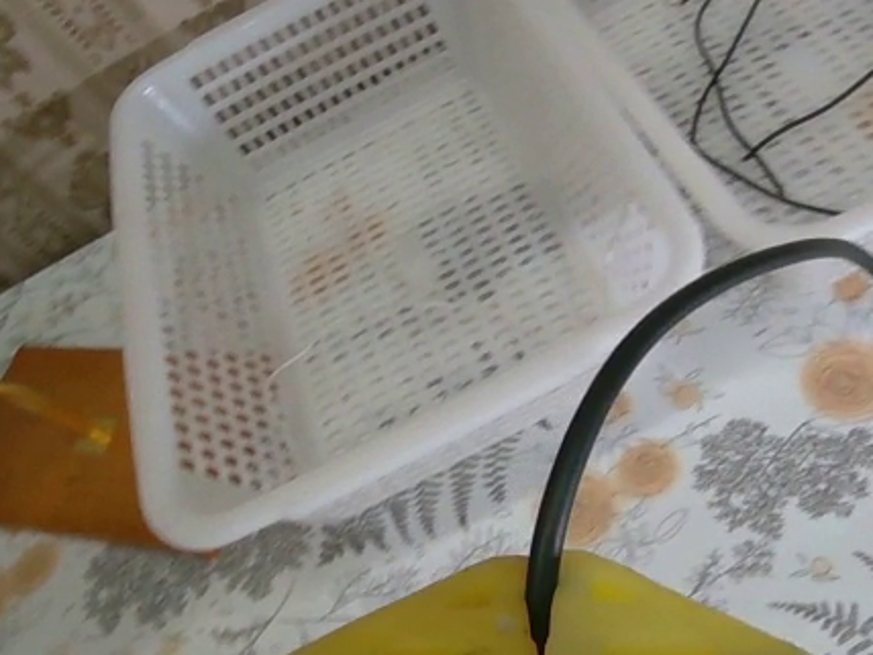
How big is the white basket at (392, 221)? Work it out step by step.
Real size: about 26.5 cm
Edges: (125, 353), (615, 107)
Size in the image = sqrt((615 - 125)^2 + (353 - 107)^2) = 548 px
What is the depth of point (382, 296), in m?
0.492
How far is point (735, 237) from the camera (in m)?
0.323
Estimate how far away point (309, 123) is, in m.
0.565
